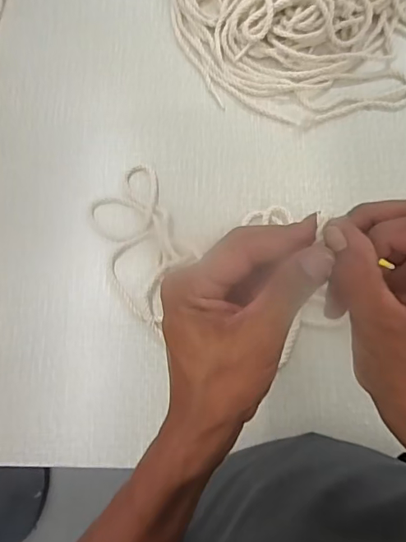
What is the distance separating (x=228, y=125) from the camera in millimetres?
575

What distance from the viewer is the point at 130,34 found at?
60.0 cm

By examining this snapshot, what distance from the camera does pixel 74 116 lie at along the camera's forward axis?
0.57 meters

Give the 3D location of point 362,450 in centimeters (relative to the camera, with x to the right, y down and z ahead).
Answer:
(13.1, 14.7, 41.1)

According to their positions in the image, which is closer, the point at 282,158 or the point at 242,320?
the point at 242,320

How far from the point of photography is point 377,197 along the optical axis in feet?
1.85

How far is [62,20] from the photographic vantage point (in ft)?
1.97

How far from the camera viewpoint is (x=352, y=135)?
0.57 metres

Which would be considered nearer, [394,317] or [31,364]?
[394,317]

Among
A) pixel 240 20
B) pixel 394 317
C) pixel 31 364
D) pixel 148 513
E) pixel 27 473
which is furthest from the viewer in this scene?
pixel 27 473

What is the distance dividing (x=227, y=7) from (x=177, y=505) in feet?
1.87

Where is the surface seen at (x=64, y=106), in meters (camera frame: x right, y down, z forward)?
(-0.178, -0.212, 0.572)

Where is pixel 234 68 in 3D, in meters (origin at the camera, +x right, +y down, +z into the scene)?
(0.040, -0.264, 0.585)

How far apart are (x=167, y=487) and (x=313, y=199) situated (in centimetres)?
39.2

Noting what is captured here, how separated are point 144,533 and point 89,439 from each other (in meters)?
0.27

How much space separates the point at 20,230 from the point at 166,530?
0.39 meters

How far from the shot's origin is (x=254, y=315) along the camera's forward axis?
25.1cm

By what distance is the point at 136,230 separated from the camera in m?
0.55

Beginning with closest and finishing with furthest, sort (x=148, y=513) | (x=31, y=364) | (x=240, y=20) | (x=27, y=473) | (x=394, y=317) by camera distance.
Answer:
(x=394, y=317)
(x=148, y=513)
(x=31, y=364)
(x=240, y=20)
(x=27, y=473)

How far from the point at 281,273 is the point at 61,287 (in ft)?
1.15

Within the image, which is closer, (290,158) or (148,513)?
(148,513)

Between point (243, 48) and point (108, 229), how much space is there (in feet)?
0.96

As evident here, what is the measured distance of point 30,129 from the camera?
564 mm
